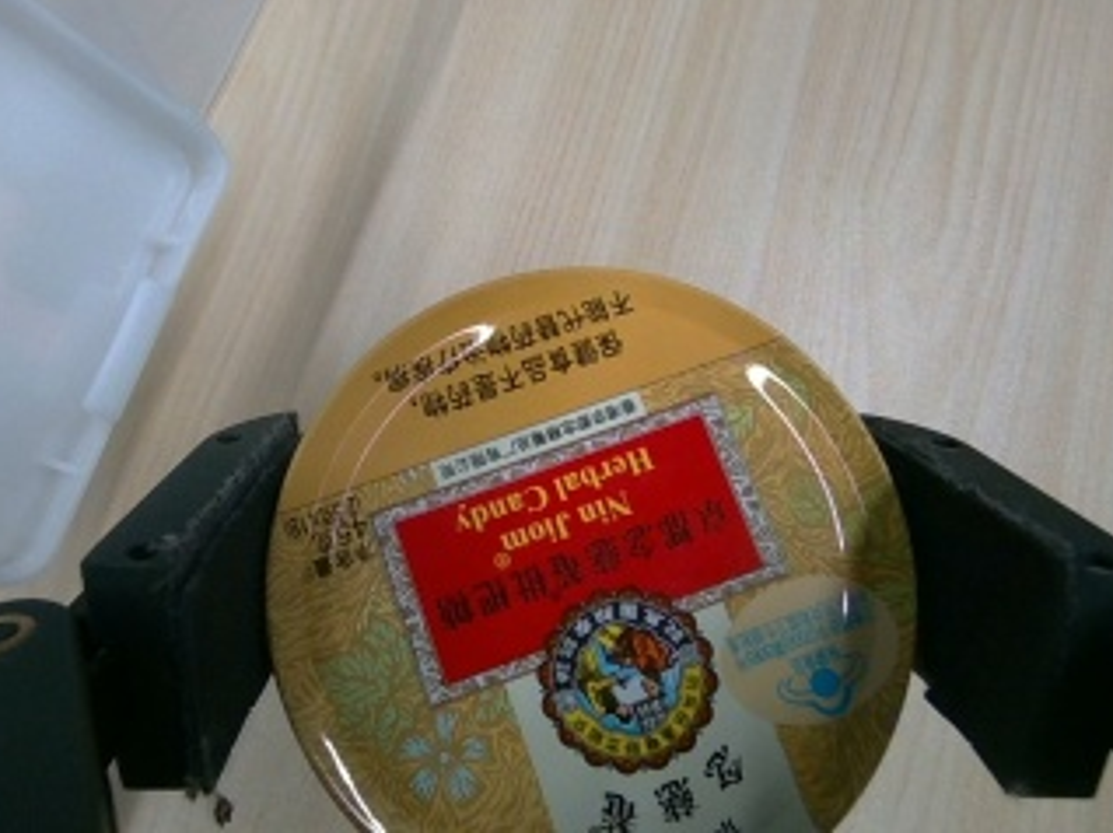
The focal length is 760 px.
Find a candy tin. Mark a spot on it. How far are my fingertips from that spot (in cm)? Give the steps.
Where the fingertips would meet: pixel (576, 456), depth ≈ 11.2 cm
Candy tin: pixel (593, 582), depth ≈ 7.6 cm
Forward = object depth - fingertip depth = 7.6 - 11.2 = -3.6 cm
Right of the fingertips ≈ -0.2 cm
Down from the fingertips ≈ 1.1 cm
Straight-line distance = √(forward² + right² + down²) = √((-3.6)² + (-0.2)² + 1.1²) = 3.8 cm
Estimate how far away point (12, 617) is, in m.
0.066
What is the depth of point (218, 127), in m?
0.176
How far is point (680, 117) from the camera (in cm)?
18.1
